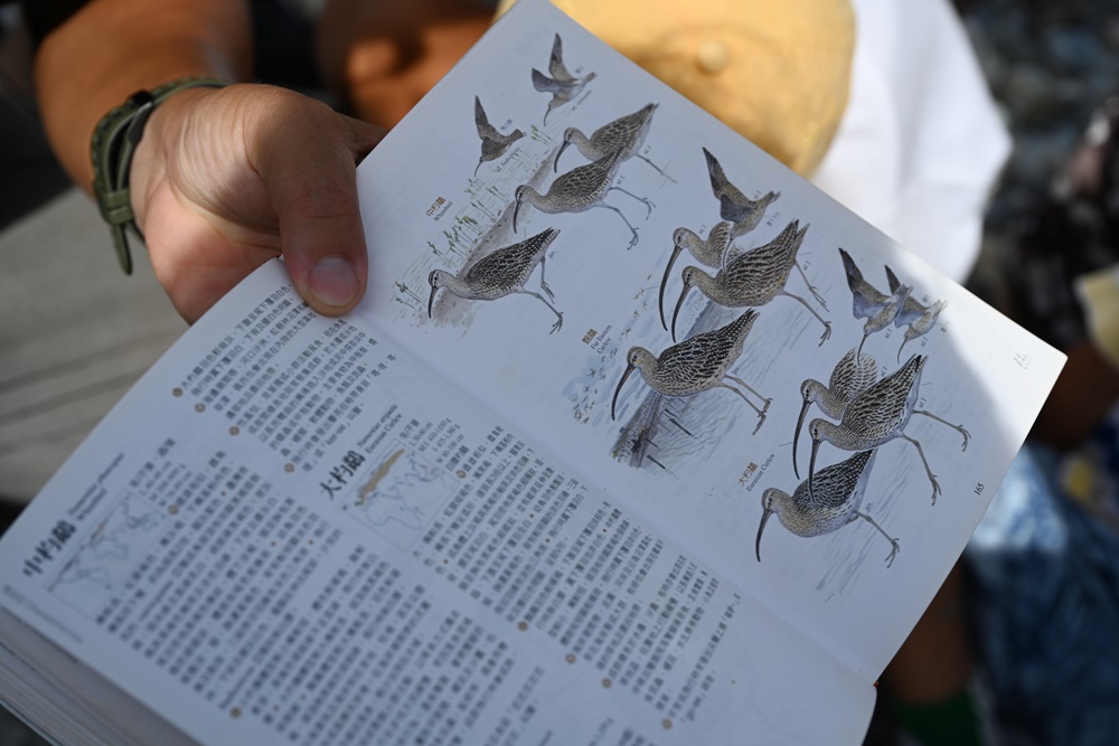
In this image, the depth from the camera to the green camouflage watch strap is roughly 14.9 inches.
